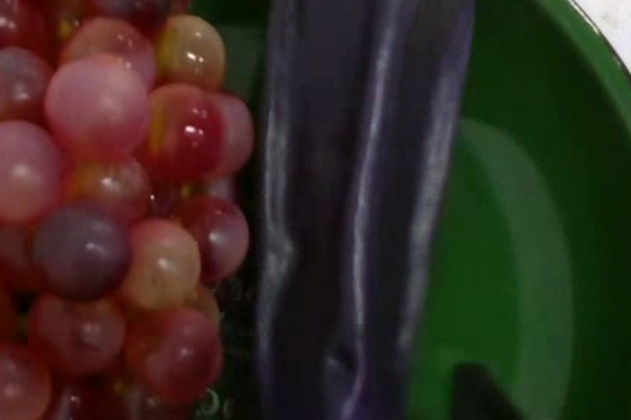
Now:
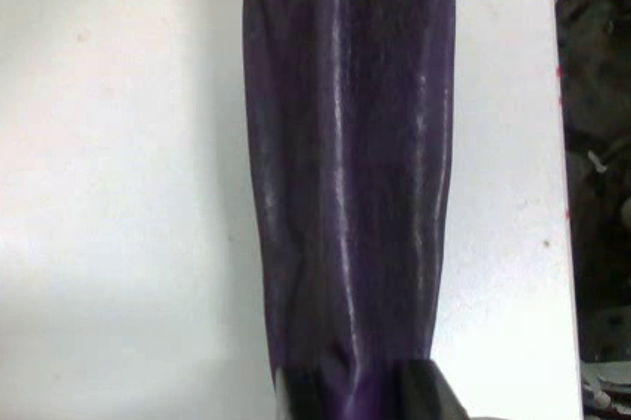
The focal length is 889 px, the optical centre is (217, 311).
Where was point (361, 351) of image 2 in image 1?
moved
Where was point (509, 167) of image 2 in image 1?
out of view
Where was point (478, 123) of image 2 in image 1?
out of view
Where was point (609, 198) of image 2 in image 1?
out of view
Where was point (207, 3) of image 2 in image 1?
out of view
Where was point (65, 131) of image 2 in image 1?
out of view
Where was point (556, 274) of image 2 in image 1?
out of view
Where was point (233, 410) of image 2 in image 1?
out of view
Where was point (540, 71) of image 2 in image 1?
out of view
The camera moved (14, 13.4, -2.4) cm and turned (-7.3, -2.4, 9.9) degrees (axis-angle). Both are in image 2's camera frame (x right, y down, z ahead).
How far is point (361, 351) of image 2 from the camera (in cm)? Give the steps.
In image 1: it moved, so can't triangulate
Depth ≈ 18.9 cm
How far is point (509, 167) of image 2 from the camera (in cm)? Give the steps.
In image 1: out of view, so can't triangulate
Depth ≈ 24.0 cm
